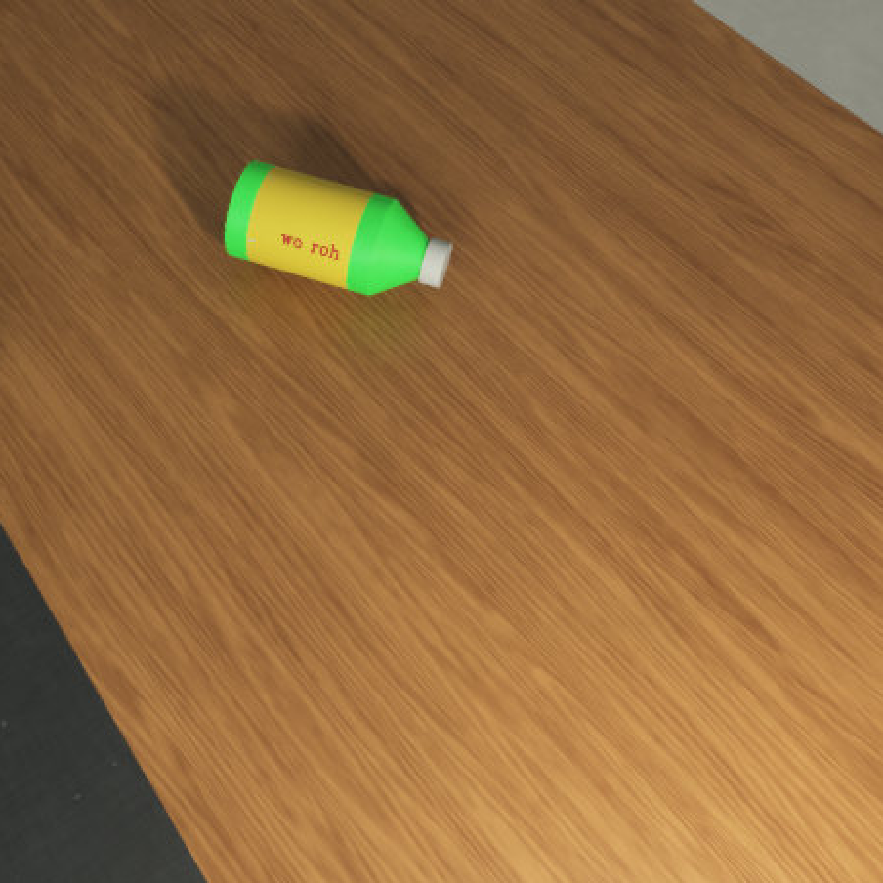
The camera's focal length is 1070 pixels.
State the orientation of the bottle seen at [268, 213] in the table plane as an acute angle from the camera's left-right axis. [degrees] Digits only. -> 17
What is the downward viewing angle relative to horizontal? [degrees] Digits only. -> 62
